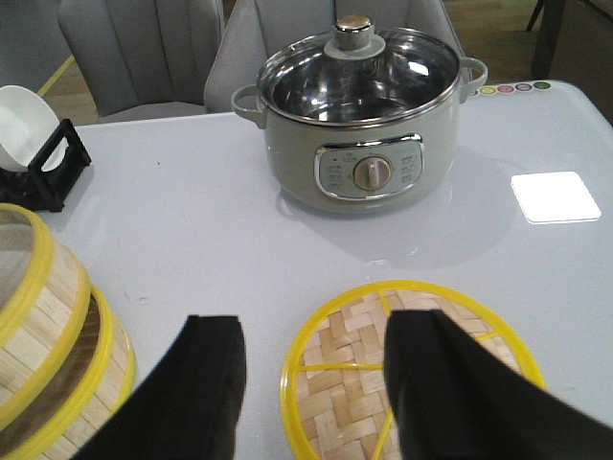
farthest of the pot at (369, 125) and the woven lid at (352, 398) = the pot
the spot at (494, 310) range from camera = 47 centimeters
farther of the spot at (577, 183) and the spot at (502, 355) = the spot at (577, 183)
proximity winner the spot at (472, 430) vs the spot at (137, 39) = the spot at (472, 430)
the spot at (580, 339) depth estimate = 44 centimeters
